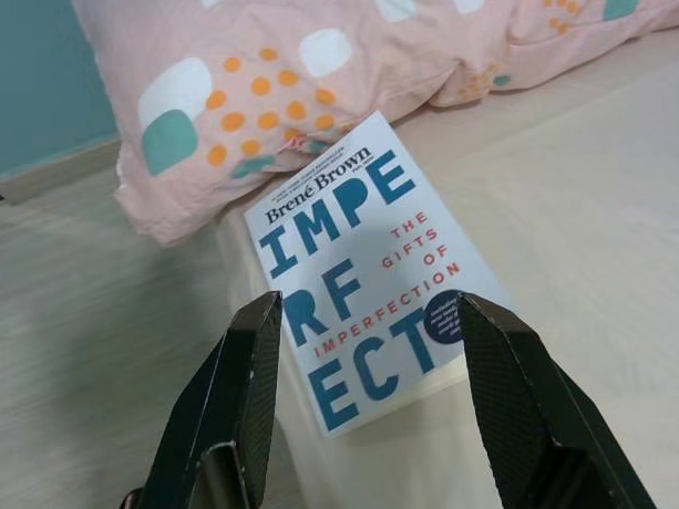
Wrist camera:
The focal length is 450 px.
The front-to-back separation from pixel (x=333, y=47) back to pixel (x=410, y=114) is 9 cm.
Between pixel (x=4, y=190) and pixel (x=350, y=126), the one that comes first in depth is pixel (x=350, y=126).
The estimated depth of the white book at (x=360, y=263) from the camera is 32 cm.
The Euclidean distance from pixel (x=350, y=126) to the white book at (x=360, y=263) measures 12 cm.
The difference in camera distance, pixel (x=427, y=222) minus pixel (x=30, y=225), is -59 cm.
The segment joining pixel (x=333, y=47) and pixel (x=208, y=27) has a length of 10 cm.
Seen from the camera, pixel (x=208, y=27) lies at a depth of 34 cm.
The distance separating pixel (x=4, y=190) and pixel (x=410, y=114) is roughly 88 cm.
